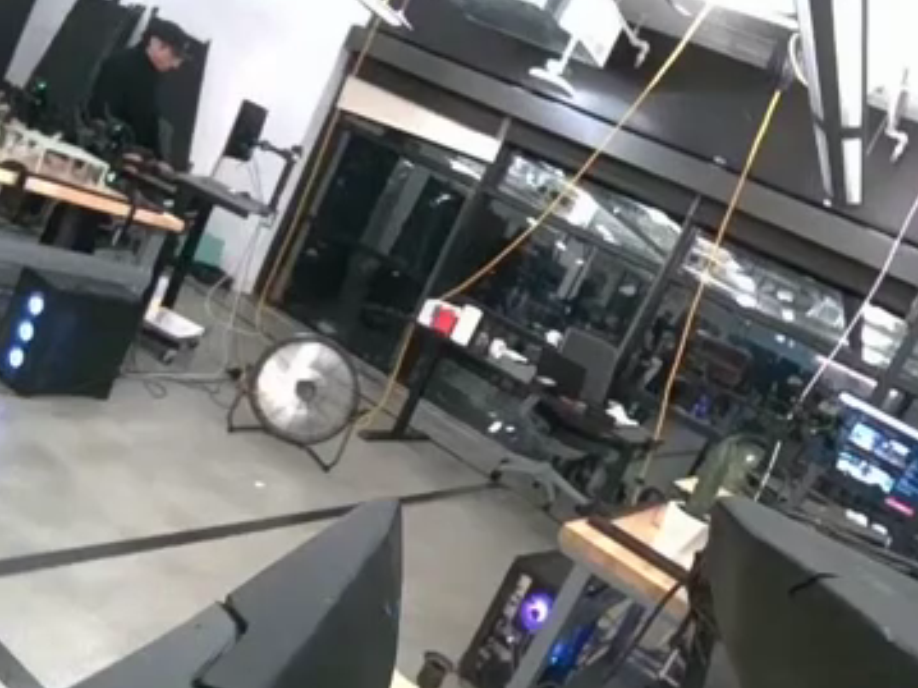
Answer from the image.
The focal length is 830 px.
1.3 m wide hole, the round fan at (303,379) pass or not yes
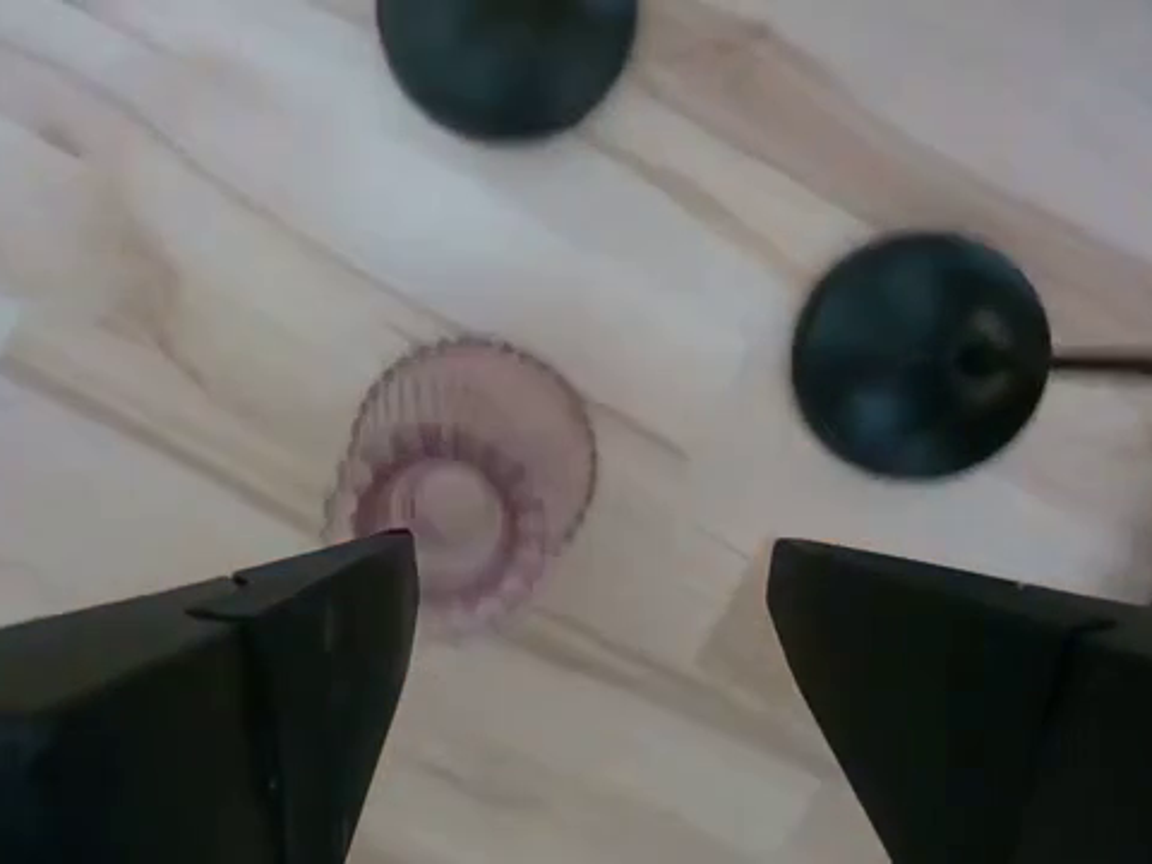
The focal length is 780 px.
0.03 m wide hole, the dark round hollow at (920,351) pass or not no
